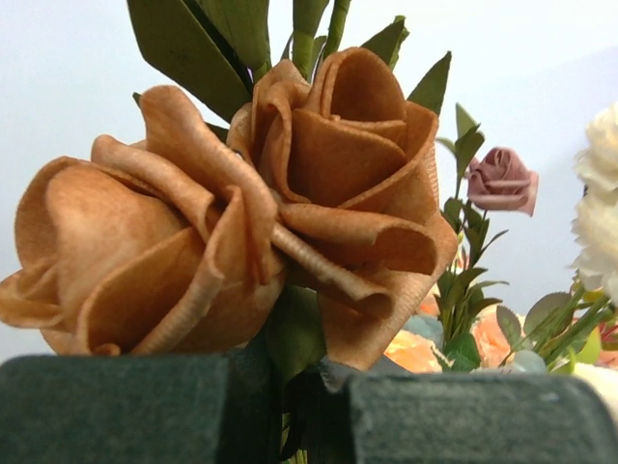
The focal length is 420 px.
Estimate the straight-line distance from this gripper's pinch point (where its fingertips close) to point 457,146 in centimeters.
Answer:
18.6

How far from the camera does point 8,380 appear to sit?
3.2cm

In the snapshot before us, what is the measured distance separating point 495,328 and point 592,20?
1.495 ft

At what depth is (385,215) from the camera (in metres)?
0.074

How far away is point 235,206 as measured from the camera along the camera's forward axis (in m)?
0.066

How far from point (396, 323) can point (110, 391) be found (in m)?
0.052

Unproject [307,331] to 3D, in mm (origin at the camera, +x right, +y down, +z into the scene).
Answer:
(0, 18, 78)

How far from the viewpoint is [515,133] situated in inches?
21.01

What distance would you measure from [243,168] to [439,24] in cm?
50.6

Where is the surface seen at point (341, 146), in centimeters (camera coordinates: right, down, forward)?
(0.5, -1.4, 7.0)

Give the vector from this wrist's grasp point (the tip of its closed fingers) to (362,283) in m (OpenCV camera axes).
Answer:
(0.013, -0.011, -0.081)

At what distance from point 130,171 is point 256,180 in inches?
0.85

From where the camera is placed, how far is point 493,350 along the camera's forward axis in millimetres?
356

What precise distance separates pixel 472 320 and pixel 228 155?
319mm

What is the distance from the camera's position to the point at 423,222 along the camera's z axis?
2.98 inches

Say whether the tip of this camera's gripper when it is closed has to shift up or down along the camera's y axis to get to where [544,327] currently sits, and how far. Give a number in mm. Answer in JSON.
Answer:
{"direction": "down", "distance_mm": 41}

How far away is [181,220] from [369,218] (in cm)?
3.1

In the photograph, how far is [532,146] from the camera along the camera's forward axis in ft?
1.783

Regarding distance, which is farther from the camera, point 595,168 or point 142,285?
point 595,168

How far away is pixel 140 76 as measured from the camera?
0.395 m

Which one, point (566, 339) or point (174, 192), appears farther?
point (566, 339)

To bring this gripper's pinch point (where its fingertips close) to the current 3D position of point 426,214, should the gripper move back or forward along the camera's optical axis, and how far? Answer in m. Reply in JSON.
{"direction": "back", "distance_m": 0.073}

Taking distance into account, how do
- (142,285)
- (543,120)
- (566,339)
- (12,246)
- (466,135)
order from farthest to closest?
(543,120)
(12,246)
(466,135)
(566,339)
(142,285)

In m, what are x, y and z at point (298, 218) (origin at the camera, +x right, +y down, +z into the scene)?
(-0.002, -0.002, 0.069)

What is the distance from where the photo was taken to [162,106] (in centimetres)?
6.9

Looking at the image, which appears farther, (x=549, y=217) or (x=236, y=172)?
(x=549, y=217)

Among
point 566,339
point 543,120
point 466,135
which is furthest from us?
point 543,120
